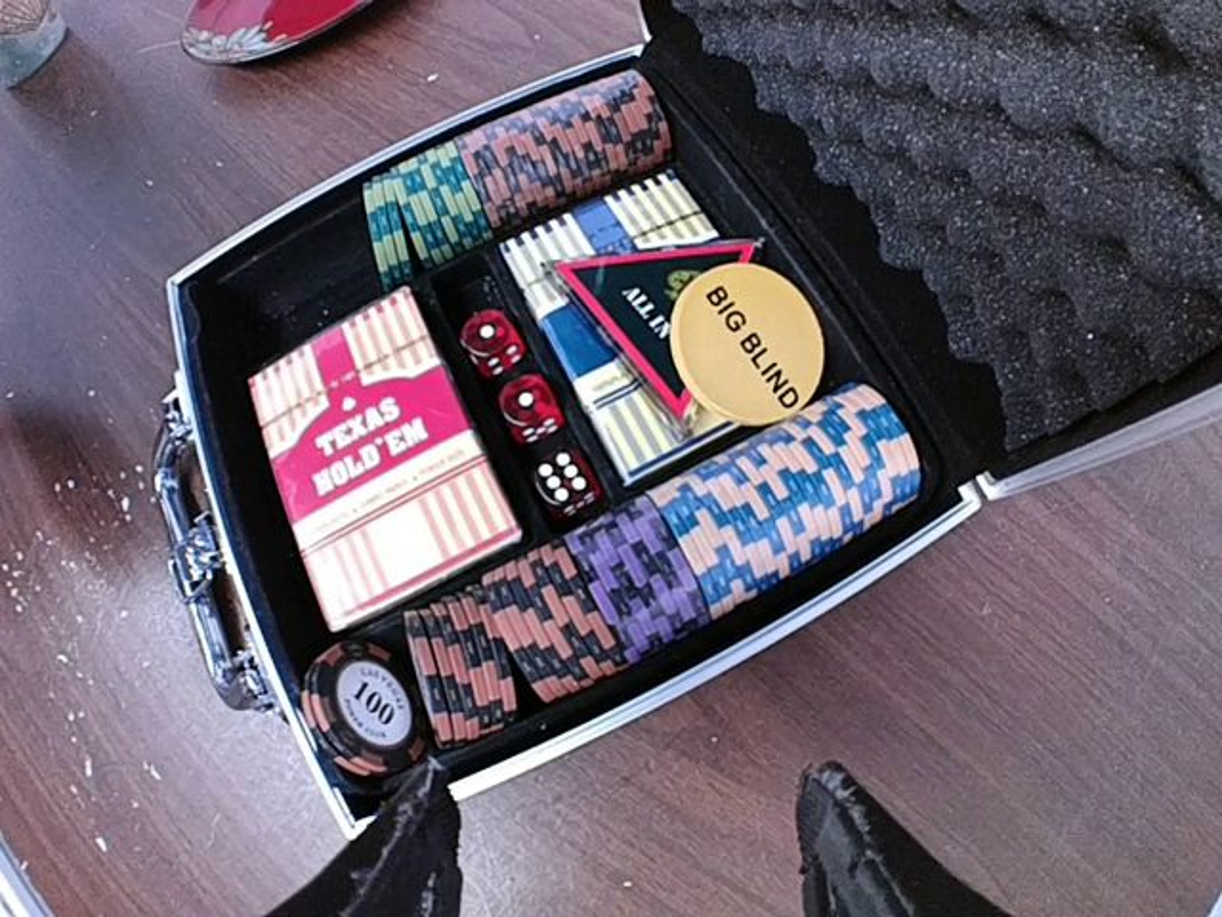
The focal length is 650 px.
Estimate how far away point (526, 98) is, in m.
0.211
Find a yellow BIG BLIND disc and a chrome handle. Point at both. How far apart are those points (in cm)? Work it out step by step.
Yellow BIG BLIND disc: at (745, 325), depth ≈ 17.7 cm
Chrome handle: at (197, 558), depth ≈ 17.8 cm
Offset in the image plane ≈ 18.6 cm
Depth offset = 17.8 − 17.7 = 0.1 cm
Total distance = √(offset in the image plane² + depth offset²) = √(18.6² + 0.1²) = 18.6 cm
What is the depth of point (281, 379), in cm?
19.2
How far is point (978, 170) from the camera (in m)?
0.107
